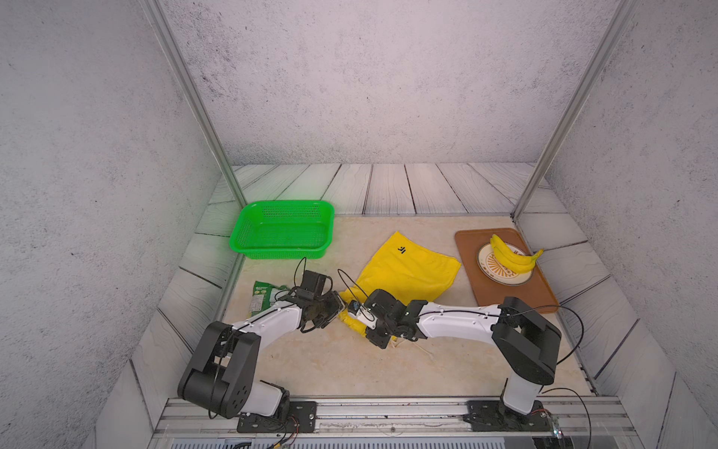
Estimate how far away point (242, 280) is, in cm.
103.8
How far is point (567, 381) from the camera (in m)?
0.807
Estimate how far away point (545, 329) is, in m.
0.488
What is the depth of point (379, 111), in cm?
92.9
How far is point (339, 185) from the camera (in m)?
1.158
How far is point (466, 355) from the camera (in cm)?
85.3
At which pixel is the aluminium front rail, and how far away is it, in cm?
(570, 418), 75.4 cm
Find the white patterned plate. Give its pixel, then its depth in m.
(488, 263), 1.058 m
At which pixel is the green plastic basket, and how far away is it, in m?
(261, 229), 1.180 m
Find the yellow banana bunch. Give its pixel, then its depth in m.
(525, 264), 1.006 m
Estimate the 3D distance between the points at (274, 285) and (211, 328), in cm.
54.2
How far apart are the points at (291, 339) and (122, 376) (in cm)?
40.1
